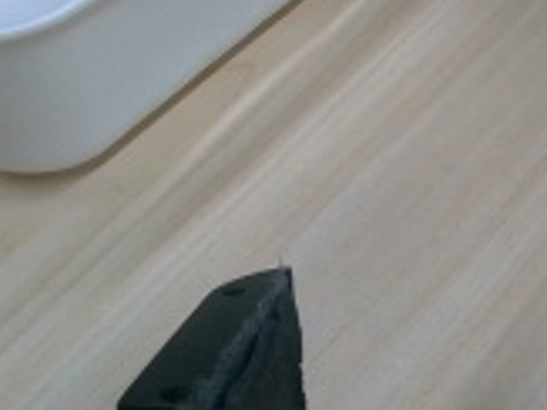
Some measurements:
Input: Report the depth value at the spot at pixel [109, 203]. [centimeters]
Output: Maybe 19.8 centimeters.
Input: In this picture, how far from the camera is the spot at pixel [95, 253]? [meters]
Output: Estimated at 0.189 meters.
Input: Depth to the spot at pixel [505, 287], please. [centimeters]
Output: That's 17.7 centimeters.
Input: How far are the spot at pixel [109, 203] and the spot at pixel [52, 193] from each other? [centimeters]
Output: They're about 1.4 centimeters apart.
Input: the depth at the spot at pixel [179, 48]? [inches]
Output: Estimated at 7.8 inches.
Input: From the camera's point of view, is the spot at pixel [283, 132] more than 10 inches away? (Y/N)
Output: N
